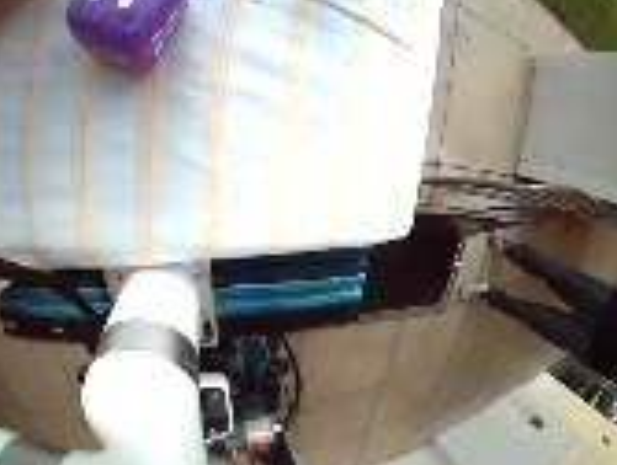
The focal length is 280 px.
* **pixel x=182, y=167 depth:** 0.24 m.
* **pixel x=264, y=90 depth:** 0.24 m.
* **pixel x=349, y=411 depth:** 1.68 m.
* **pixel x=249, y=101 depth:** 0.24 m.
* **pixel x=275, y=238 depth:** 0.29 m.
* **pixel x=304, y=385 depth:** 1.46 m.
